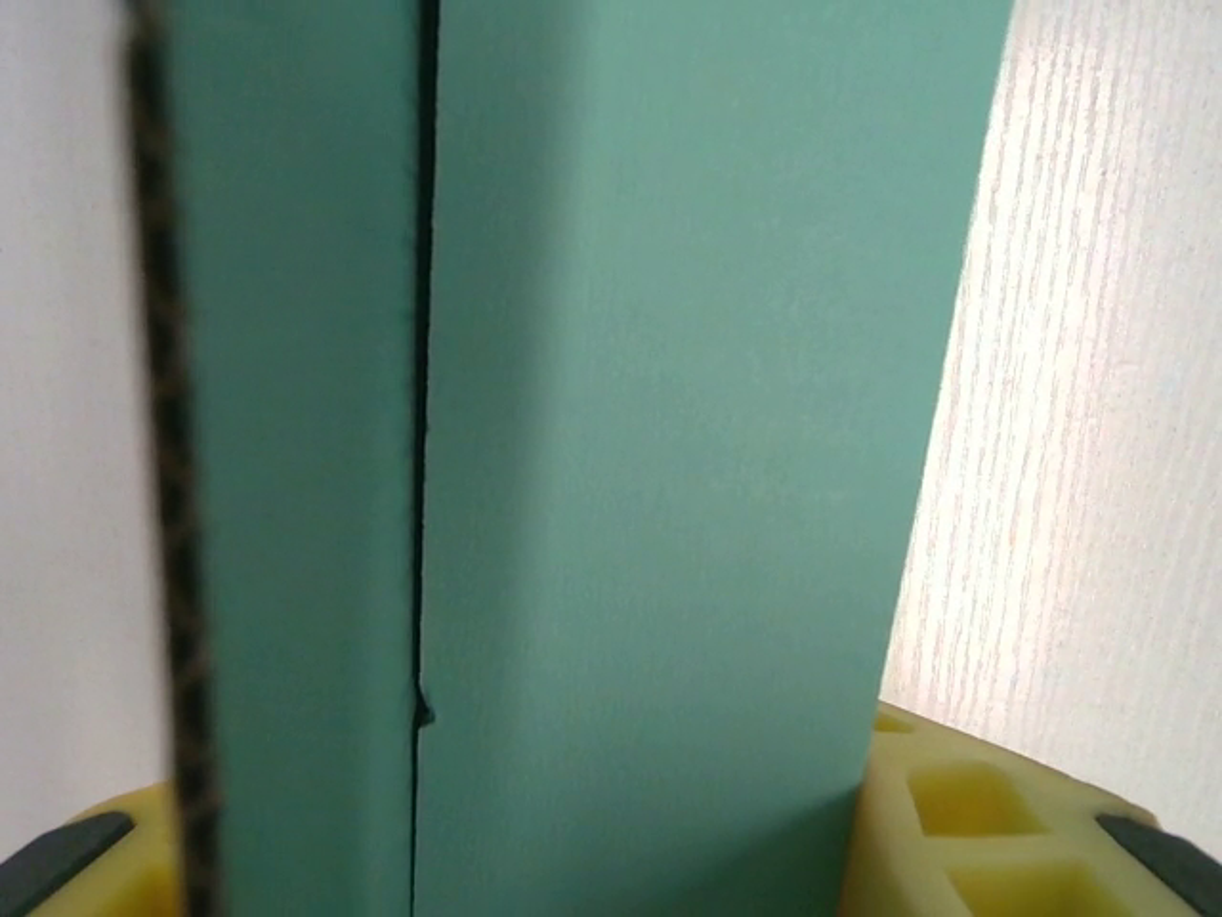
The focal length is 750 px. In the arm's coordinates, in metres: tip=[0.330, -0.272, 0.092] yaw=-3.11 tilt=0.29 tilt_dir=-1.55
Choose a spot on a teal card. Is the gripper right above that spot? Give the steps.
Teal card: at (650, 383)
Where the gripper would land: (619, 736)
Gap right in the picture ≈ 0.002 m
Gap up in the picture ≈ 0.046 m
Picture right, in the arm's axes = (cos(yaw), sin(yaw)) = (cos(-3.11), sin(-3.11)) = (-1.000, -0.032)
Picture up, in the arm's axes = (-sin(yaw), cos(yaw)) = (0.032, -1.000)
Move = gap right × picture right + gap up × picture up = 0.002 × (-1.000, -0.032) + 0.046 × (0.032, -1.000) = (-0.001, -0.046) m
New position = tip + move = (0.330, -0.272) + (-0.001, -0.046) = (0.329, -0.318) m
Length of the move = √((-0.001)² + (-0.046)²) = 0.046 m
Lined up (within 0.02 m)? 0.046 ≥ 0.02, so no
